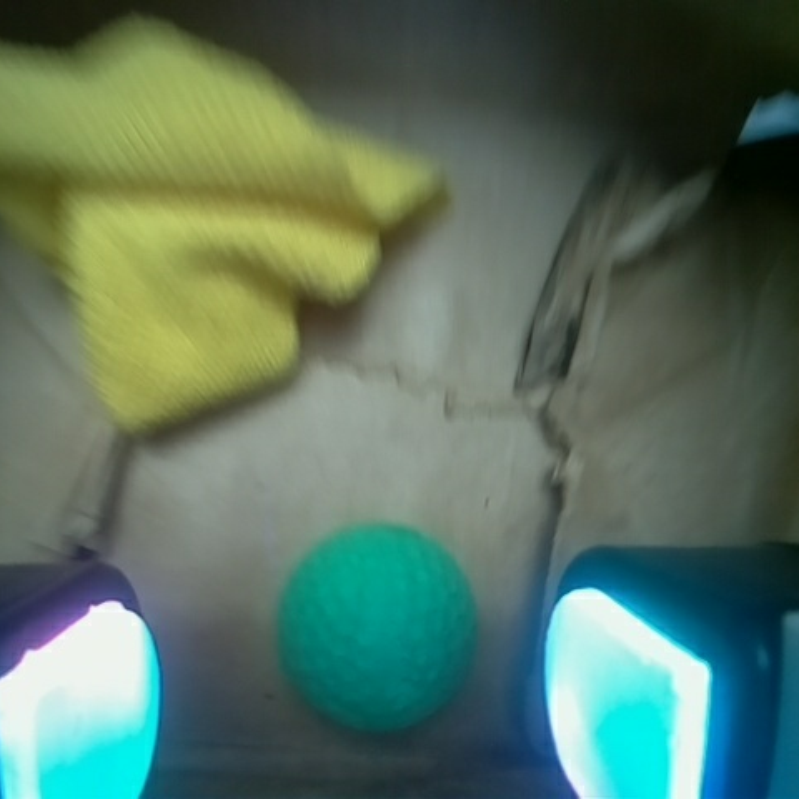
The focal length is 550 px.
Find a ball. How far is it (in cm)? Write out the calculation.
Pixel: (378, 626)
Opposite edges: (377, 523), (377, 733)
Span in pixels = 733 − 523 = 210 px
Actual span ≈ 3.8 cm
Depth = focal length × actual span ÷ span in pixels = 550 × 3.8 ÷ 210 = 10.0 cm
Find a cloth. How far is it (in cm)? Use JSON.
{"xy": [183, 233], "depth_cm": 9.7}
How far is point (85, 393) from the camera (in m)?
0.125
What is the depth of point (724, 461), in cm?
13.4
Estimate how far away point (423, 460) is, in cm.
13.2
